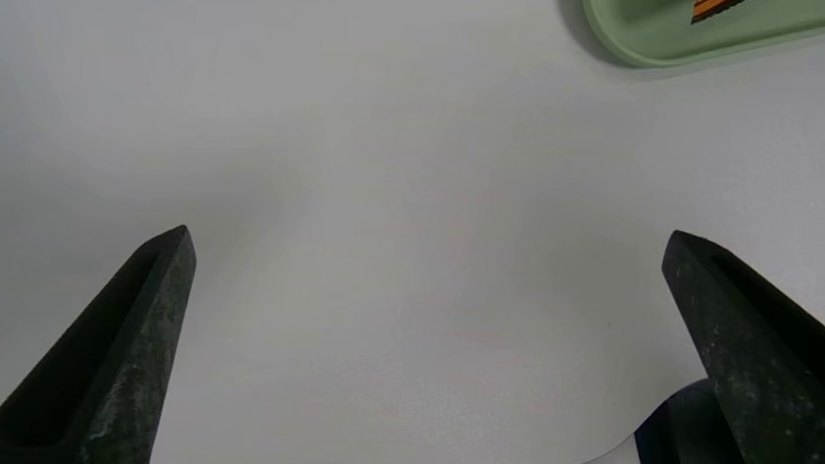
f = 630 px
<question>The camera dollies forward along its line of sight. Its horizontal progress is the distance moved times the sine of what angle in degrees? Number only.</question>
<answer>7</answer>
